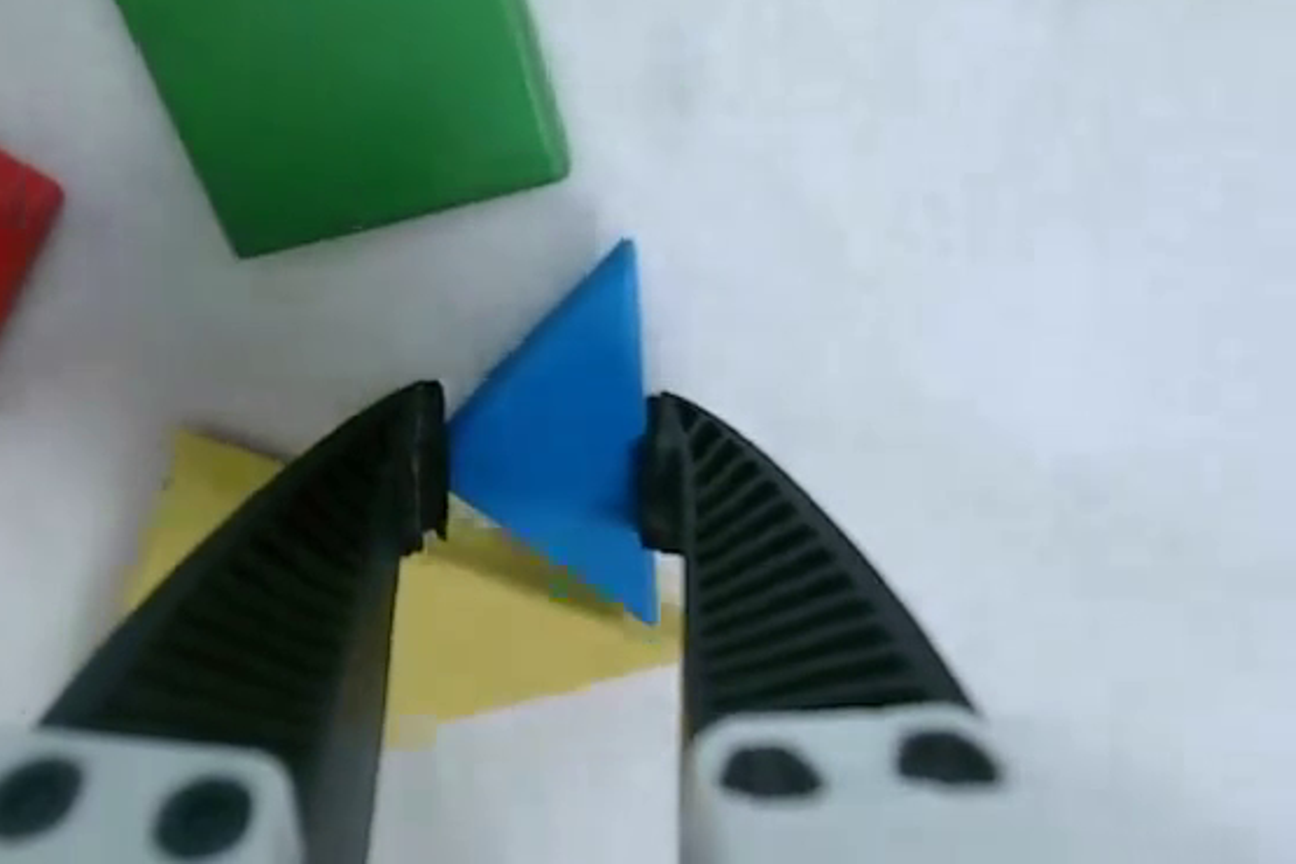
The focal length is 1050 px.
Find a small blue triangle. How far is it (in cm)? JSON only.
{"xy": [573, 386], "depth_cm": 11.6}
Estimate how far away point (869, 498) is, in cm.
12.7
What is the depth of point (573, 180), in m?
0.11
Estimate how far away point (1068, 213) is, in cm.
11.1
